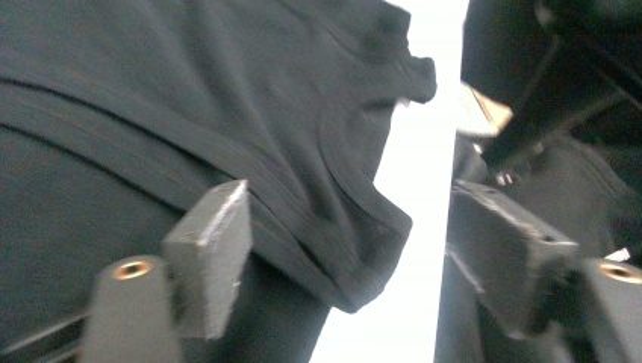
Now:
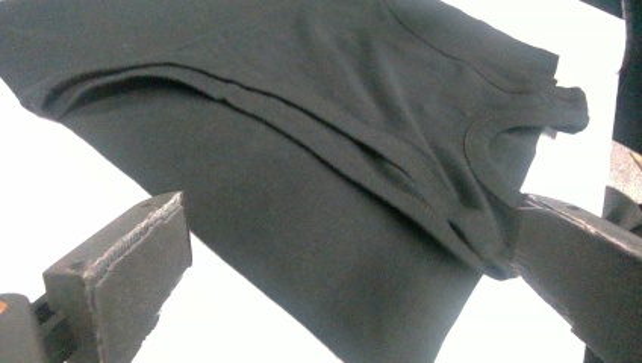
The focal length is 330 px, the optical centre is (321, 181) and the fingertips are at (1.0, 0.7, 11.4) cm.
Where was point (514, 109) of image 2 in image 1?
[370, 83]
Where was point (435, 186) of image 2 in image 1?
[283, 195]
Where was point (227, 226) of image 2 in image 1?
out of view
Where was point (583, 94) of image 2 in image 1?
[432, 64]
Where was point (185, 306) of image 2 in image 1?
out of view
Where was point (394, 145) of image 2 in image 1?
[228, 150]
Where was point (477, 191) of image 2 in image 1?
[331, 194]
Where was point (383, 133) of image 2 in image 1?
[215, 133]
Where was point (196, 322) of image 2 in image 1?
out of view
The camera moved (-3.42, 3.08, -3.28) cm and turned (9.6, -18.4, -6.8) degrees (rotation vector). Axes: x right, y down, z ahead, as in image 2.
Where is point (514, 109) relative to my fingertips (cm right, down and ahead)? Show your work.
Same point in image 1: (370, 83)
Lens distortion: small
With the camera's turn undone = (370, 83) rotated by (-9.6, 18.4, 6.8) degrees = (493, 147)
Disparity in y = 147 - 109 = 38 px
Pixels from centre = 147 - 181 = -34 px
Depth = (focal length * move down - pixels from centre * move ahead) / disparity = (330 * 3.08 - (-34) * (-3.28)) / 38 = (1016.4 - 111.52) / 38 = 904.88 / 38 = 23.8 cm
Right of the camera = (x - centre x) * depth / focal length = (514 - 321) * 23.8 / 330 = 13.9 cm
Down from the camera = (y - centre y) * depth / focal length = (109 - 181) * 23.8 / 330 = -5.2 cm
Offset = (right, down, depth) - fingertips = (13.9, -5.2, 23.8) - (1.0, 0.7, 11.4) = (12.9, -5.9, 12.4) cm
Between the fingers? no
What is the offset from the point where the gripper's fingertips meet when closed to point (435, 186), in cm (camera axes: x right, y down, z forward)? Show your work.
Same point in image 1: (283, 195)
Lens distortion: small
With the camera's turn undone = (283, 195) rotated by (-9.6, 18.4, 6.8) degrees = (386, 254)
Disparity in y = 254 - 186 = 68 px
Pixels from centre = 254 - 181 = 73 px
Depth = (focal length * move down - pixels from centre * move ahead) / disparity = (330 * 3.08 - 73 * (-3.28)) / 68 = (1016.4 - (-239.44)) / 68 = 1255.84 / 68 = 18.5 cm
Right of the camera = (x - centre x) * depth / focal length = (435 - 321) * 18.5 / 330 = 6.4 cm
Down from the camera = (y - centre y) * depth / focal length = (186 - 181) * 18.5 / 330 = 0.3 cm
Offset = (right, down, depth) - fingertips = (6.4, 0.3, 18.5) - (1.0, 0.7, 11.4) = (5.4, -0.4, 7.1) cm
Between the fingers? no
